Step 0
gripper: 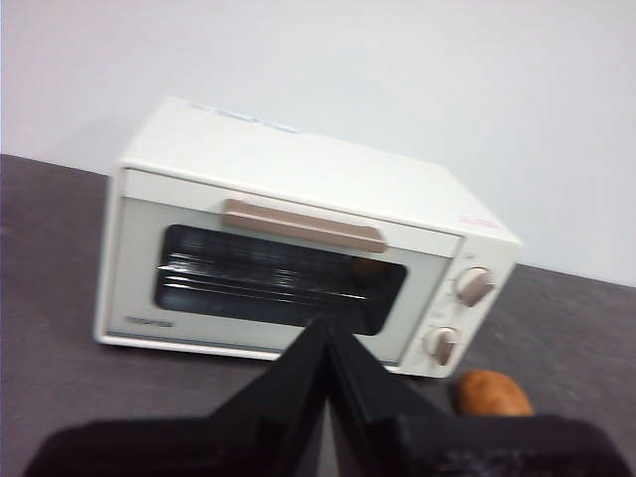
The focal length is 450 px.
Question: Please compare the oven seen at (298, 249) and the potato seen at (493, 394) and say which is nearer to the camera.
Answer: The oven

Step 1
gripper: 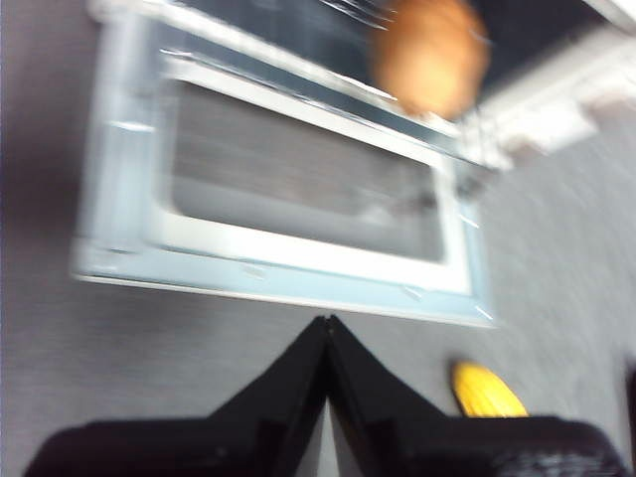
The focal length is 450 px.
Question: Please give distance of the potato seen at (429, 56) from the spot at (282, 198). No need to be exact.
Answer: 139 millimeters

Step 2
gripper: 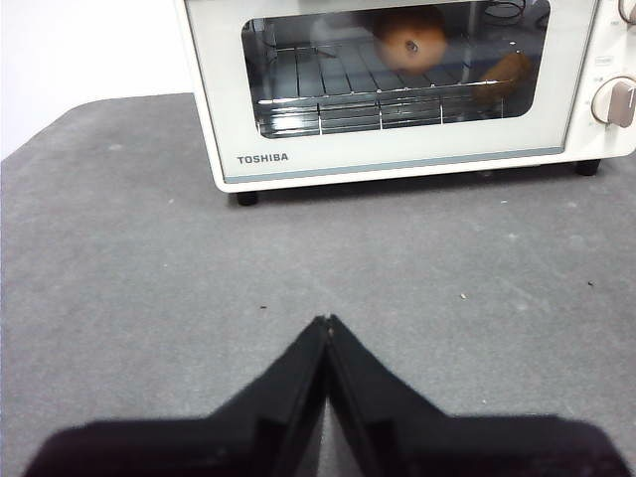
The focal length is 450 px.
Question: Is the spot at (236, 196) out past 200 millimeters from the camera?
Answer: Yes

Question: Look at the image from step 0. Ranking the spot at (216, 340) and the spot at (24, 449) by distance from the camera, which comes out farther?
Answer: The spot at (216, 340)

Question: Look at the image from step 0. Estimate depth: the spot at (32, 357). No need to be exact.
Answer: 404 millimeters

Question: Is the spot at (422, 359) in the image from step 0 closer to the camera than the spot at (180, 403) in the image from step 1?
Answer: No

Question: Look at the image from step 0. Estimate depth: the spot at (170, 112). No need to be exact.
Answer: 453 millimeters

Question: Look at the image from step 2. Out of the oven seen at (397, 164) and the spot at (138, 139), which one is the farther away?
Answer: The spot at (138, 139)

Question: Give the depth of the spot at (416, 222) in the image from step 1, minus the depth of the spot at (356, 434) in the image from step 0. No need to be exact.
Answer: 328 millimeters

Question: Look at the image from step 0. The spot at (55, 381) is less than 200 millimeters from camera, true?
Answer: No

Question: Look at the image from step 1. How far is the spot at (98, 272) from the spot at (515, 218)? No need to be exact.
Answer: 426 millimeters

